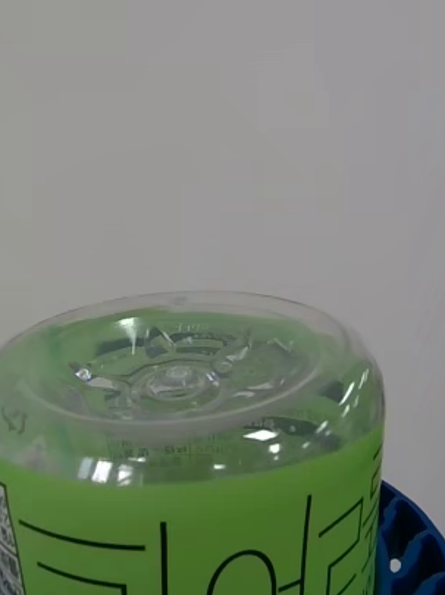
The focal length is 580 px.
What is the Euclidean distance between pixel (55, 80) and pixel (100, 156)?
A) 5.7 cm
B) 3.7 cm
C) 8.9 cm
B
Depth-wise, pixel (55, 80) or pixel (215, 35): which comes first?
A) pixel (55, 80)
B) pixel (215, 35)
A
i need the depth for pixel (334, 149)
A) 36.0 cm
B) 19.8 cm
A
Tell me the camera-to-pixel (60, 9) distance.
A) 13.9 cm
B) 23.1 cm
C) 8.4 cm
B
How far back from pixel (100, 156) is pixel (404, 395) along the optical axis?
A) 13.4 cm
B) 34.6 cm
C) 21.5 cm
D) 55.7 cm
C
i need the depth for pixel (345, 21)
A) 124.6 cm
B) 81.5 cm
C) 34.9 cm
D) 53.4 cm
C
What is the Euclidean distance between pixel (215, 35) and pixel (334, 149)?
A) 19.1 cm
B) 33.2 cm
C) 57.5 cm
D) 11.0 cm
D
